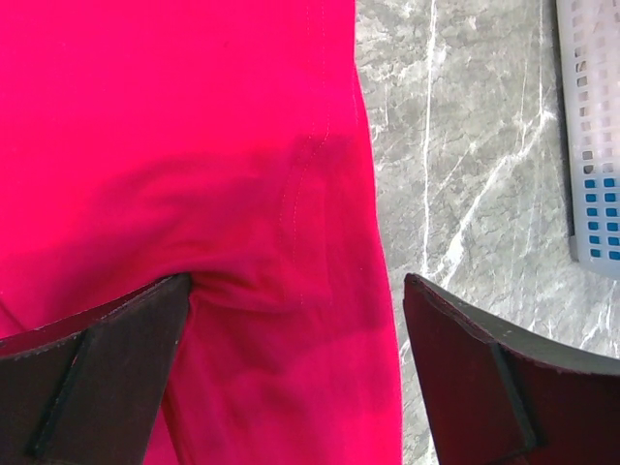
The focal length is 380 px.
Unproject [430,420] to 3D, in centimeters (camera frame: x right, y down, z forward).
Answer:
(3.7, 5.7, 11.5)

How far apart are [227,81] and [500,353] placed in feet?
0.439

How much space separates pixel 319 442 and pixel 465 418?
0.109 m

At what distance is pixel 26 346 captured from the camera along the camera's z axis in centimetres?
7.4

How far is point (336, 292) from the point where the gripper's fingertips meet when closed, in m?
0.038

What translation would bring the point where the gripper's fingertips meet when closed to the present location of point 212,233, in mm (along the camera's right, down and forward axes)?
(-33, -18, 4)

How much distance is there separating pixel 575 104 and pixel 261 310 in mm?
276

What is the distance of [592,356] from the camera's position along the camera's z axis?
0.072 m

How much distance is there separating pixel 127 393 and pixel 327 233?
10.6cm

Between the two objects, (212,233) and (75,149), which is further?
(212,233)

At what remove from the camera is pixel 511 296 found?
26.6 centimetres

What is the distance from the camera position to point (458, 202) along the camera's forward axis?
237 mm

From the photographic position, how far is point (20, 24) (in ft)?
0.402

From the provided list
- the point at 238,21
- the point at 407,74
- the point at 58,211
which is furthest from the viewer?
the point at 407,74

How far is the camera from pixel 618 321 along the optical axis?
348 mm

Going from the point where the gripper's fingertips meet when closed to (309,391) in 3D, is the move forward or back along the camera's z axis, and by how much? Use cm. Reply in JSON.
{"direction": "forward", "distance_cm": 2.7}

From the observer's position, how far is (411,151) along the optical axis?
21.6 cm

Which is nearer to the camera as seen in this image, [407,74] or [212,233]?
[212,233]

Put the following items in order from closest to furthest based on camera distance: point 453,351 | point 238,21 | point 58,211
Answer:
point 453,351 < point 58,211 < point 238,21

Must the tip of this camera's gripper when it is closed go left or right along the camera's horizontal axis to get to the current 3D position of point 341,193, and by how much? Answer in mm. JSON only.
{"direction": "right", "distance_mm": 22}

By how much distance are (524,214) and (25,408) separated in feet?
0.966

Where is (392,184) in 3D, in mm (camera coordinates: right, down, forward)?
(47, -28, 210)

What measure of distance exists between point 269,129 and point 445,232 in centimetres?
13.1

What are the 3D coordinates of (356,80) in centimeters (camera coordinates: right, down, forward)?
(2.3, -7.3, 18.0)

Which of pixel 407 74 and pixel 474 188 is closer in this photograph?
pixel 407 74

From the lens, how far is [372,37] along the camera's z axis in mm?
201

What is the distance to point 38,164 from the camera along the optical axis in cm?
12.8
